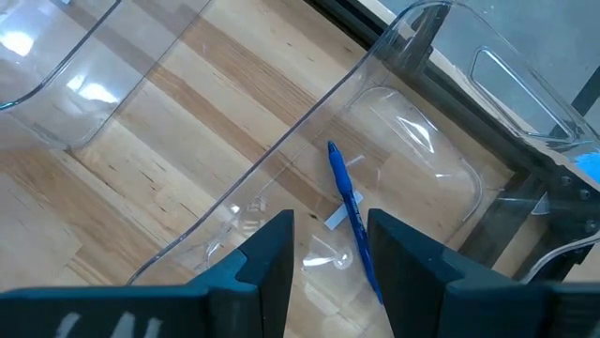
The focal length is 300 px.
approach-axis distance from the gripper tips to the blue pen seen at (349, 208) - 5.2 inches.
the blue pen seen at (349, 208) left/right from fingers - 1.0 inches to the right.
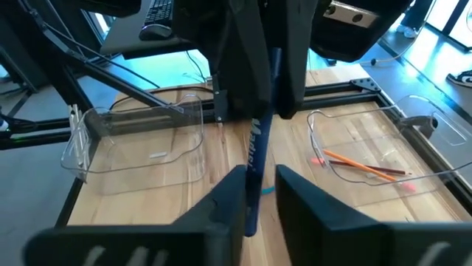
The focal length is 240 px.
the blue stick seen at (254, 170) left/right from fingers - 0.2 inches to the left.
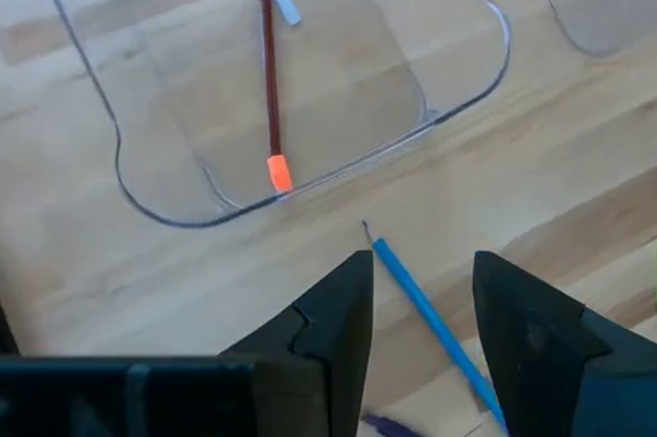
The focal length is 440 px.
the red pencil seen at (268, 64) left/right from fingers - 3.5 inches to the left.
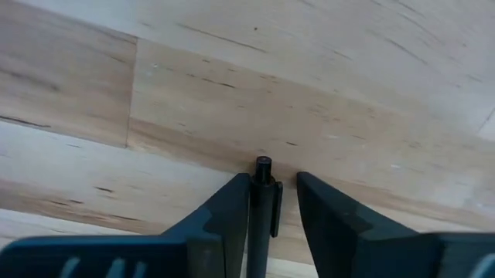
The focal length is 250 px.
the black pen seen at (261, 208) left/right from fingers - 0.3 inches to the left.
